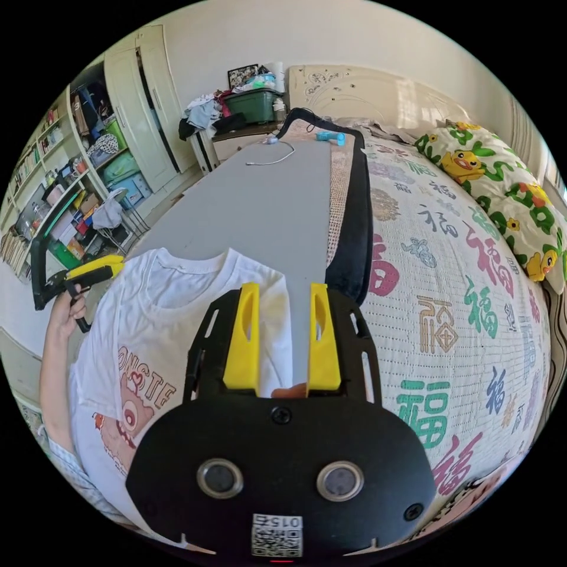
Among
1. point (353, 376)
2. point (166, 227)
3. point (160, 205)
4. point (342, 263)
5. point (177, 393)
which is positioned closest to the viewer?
point (353, 376)

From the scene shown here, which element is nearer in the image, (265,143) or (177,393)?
(177,393)

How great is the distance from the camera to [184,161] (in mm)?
1822

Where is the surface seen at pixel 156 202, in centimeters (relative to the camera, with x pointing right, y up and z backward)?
(-179.6, 118.3, -175.4)

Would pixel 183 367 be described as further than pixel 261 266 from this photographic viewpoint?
No

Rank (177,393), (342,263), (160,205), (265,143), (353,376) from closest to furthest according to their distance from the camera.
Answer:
1. (353,376)
2. (177,393)
3. (342,263)
4. (265,143)
5. (160,205)

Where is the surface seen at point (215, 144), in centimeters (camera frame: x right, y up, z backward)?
(-66.5, 139.0, -119.4)

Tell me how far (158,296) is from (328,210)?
404 millimetres

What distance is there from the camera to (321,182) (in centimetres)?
43.3

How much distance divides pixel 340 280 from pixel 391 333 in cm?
11.4

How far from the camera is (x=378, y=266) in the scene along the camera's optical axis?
265mm

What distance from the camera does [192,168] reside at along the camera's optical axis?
202.5cm

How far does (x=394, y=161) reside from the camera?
57.0 centimetres

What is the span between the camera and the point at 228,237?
333mm

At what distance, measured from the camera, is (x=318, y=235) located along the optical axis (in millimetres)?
312

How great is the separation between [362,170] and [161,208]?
7.710ft

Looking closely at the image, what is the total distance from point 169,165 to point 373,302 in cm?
285.4

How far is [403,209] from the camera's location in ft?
1.144

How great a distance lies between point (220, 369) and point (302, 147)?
3.205 ft

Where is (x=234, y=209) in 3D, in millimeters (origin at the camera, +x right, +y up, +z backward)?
(-125, 196, -390)

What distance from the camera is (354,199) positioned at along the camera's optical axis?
374 mm

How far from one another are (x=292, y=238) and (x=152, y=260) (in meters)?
0.323

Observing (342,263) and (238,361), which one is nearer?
(238,361)
